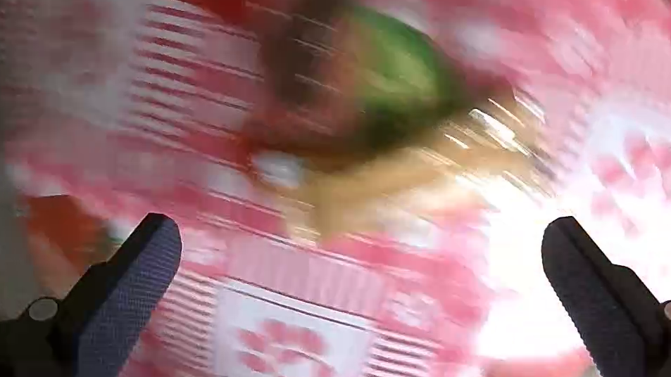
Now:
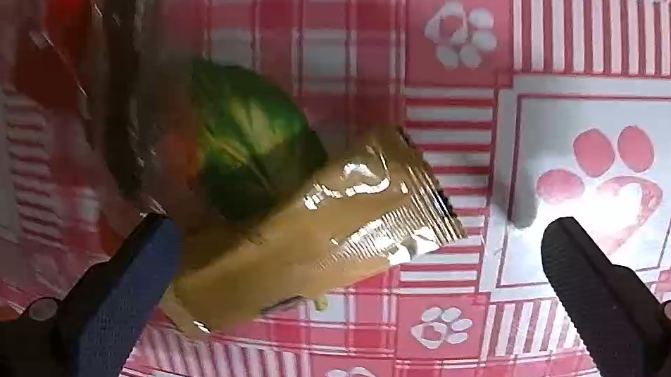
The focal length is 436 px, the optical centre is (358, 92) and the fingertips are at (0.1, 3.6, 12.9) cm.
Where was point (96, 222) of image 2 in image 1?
[234, 129]
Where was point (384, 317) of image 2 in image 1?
[461, 250]
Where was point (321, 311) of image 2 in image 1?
[409, 235]
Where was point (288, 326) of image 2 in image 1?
[375, 244]
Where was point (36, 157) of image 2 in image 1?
[176, 58]
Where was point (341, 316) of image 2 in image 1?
[426, 243]
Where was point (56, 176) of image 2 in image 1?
[195, 80]
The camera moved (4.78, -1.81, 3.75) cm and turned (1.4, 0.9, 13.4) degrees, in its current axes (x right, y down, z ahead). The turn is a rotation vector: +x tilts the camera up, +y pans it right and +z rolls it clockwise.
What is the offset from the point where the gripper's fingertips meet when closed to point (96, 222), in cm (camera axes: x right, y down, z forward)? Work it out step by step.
In image 1: (234, 129)
Lens distortion: too large to triangulate
Depth by eye ≈ 14.2 cm
Right of the camera ≈ -10.2 cm
Down from the camera ≈ 5.1 cm
From the fingertips = (right, down, depth) − fingertips = (-10.2, 5.1, 14.2) − (0.1, 3.6, 12.9) = (-10.3, 1.5, 1.3) cm
If I closed now, would that point be between the fingertips? no
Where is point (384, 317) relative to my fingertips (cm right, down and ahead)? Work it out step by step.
In image 1: (461, 250)
Lens distortion: too large to triangulate
Depth by eye ≈ 14.0 cm
Right of the camera ≈ 0.9 cm
Down from the camera ≈ 8.0 cm
From the fingertips = (right, down, depth) − fingertips = (0.9, 8.0, 14.0) − (0.1, 3.6, 12.9) = (0.8, 4.4, 1.1) cm
If I closed now, would that point be between the fingertips? no
